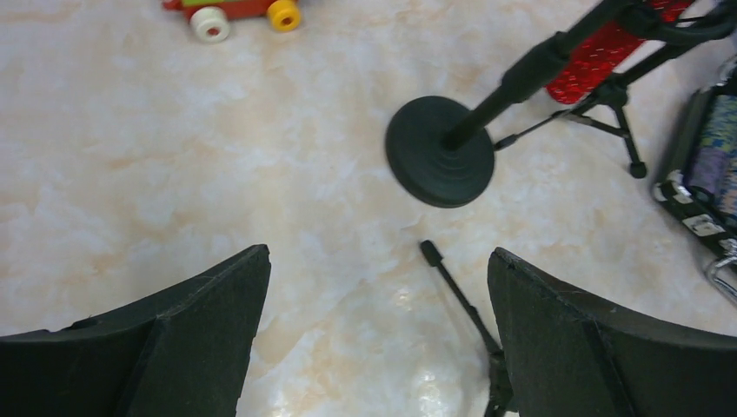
Question: lateral offset of the red microphone from the gripper fingers? Tell me briefly.
Answer: Close to 0.178 m to the right.

Question: lateral offset of the coloured toy brick car from the gripper fingers? Tell me briefly.
Answer: Close to 0.136 m to the left.

Question: Let me know the depth of the coloured toy brick car. Tell me briefly.
Answer: Estimated at 0.307 m.

